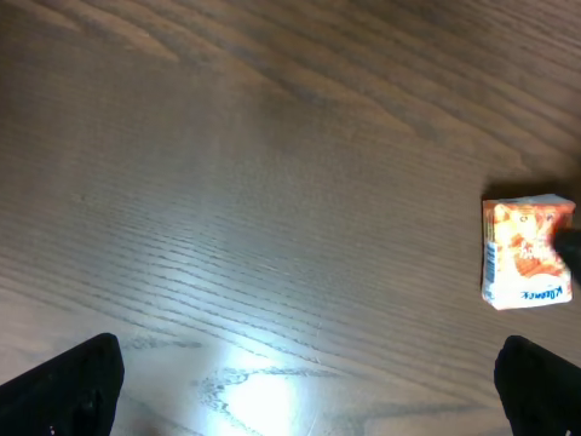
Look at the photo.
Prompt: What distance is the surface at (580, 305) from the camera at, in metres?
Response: about 0.288 m

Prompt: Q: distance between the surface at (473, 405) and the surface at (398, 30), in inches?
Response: about 11.1 in

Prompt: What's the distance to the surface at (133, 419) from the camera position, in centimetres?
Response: about 29.2 cm

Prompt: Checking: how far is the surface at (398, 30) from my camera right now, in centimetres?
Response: about 25.2 cm

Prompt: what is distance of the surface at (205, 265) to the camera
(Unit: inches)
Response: about 10.8 in

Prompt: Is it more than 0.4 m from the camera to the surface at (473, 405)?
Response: no

